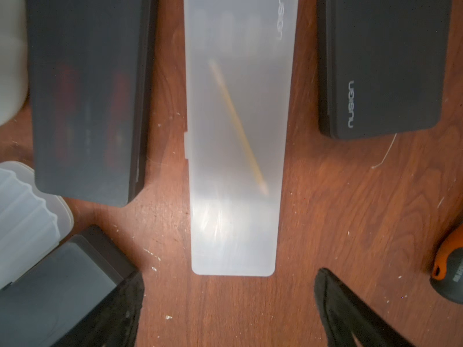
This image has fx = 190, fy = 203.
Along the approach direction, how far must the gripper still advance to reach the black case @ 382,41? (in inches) 3.0 inches.
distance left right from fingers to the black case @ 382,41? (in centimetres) Right by 9.1 centimetres.
